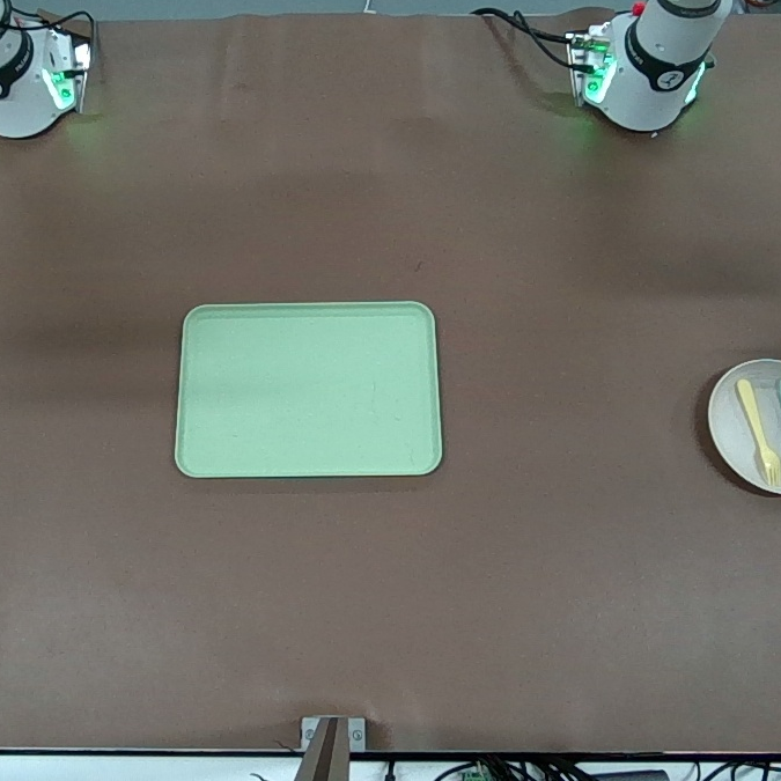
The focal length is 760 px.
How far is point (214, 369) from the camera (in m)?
1.147
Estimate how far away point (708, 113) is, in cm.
129.2
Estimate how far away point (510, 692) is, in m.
0.983
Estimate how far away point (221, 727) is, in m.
0.976
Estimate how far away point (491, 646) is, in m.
1.003
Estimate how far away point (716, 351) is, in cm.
114.5
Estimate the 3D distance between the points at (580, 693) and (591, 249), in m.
0.653
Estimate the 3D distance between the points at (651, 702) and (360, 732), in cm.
37.5
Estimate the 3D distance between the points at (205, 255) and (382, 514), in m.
0.496
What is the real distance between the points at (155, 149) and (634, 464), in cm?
91.1
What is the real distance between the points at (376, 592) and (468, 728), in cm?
20.0
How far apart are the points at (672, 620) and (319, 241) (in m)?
0.745
